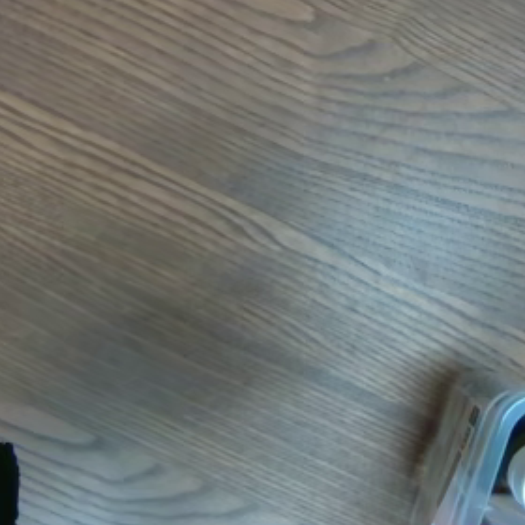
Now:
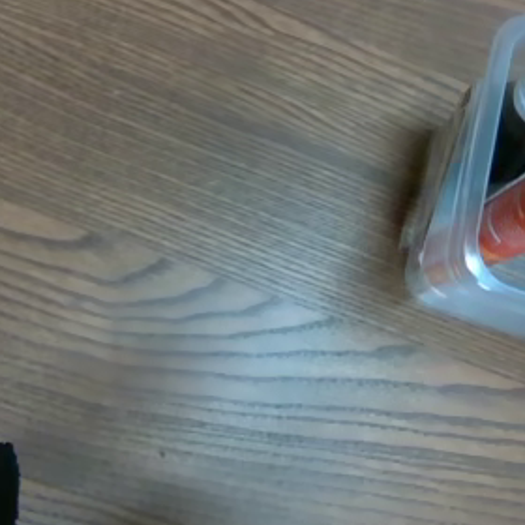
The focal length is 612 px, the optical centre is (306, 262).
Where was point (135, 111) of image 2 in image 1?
[144, 327]
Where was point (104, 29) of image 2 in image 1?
[119, 244]
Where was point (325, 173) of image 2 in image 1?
[314, 393]
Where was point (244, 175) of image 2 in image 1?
[238, 392]
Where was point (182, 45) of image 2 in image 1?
[191, 262]
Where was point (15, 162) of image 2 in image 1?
[38, 371]
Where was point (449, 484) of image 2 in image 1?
out of view
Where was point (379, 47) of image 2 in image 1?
[387, 265]
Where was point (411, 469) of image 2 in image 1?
out of view
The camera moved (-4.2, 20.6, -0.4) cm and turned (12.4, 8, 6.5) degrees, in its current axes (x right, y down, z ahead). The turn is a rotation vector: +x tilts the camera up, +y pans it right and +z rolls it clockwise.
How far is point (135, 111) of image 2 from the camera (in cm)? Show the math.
In image 1: (144, 327)
Lens distortion: small
Without the rotation = (144, 327) rotated by (-12.4, -8, -6.5) degrees = (54, 499)
Shift in y = 499 - 111 = 388 px
Pixels from centre = 499 - 262 = 237 px
Depth = (focal length * move down - pixels from centre * move ahead) / shift = (612 * 20.6 - 237 * (-0.4)) / 388 = (12607.2 - (-94.8)) / 388 = 12702 / 388 = 32.7 cm
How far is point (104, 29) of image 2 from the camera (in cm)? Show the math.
In image 1: (119, 244)
Lens distortion: small
Without the rotation = (119, 244) rotated by (-12.4, -8, -6.5) degrees = (22, 409)
Shift in y = 409 - 29 = 380 px
Pixels from centre = 409 - 262 = 147 px
Depth = (focal length * move down - pixels from centre * move ahead) / shift = (612 * 20.6 - 147 * (-0.4)) / 380 = (12607.2 - (-58.8)) / 380 = 12666 / 380 = 33.3 cm
